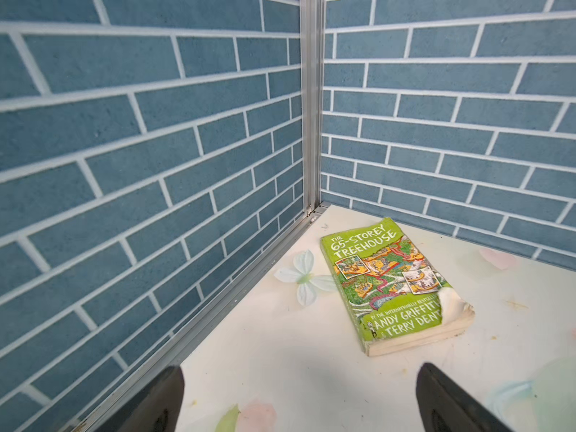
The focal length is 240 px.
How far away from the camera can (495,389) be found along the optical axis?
0.233m

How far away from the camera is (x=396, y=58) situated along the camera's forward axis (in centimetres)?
40.2

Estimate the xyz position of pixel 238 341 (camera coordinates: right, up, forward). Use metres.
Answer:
(-0.062, -0.147, 0.298)

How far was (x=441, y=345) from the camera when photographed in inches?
10.85

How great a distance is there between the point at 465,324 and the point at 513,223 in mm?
236

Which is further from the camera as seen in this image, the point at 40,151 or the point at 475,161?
the point at 475,161

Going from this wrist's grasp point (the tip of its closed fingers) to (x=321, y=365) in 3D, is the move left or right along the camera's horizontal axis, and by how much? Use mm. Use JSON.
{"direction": "right", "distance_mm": 34}

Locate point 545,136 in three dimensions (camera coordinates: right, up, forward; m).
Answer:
(0.367, 0.106, 0.334)

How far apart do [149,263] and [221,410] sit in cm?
17.9

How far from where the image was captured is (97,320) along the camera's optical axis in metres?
0.270

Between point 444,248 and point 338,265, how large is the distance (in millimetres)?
212

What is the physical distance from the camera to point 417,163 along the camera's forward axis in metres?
0.444

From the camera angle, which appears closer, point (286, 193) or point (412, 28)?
point (412, 28)

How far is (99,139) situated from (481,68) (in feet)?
1.583

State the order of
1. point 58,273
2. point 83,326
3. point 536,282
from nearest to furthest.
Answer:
point 58,273, point 83,326, point 536,282

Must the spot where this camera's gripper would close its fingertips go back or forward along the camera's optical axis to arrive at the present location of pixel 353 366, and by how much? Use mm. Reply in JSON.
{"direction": "forward", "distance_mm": 170}

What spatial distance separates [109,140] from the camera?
23.9cm

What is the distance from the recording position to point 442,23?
354 millimetres

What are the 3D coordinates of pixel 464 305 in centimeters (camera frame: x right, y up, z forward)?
(20.8, -9.8, 26.8)

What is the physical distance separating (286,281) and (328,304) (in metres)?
0.075

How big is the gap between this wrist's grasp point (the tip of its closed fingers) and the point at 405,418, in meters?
0.211

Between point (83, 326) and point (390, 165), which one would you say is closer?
point (83, 326)

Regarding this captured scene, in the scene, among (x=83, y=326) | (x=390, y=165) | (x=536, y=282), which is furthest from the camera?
(x=390, y=165)

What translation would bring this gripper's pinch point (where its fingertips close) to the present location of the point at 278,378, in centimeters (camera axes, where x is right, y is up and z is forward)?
(-1.5, -11.2, 16.6)

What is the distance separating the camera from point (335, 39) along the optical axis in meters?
0.442

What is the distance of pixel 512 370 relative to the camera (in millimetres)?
247

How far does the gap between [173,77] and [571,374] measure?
1.733ft
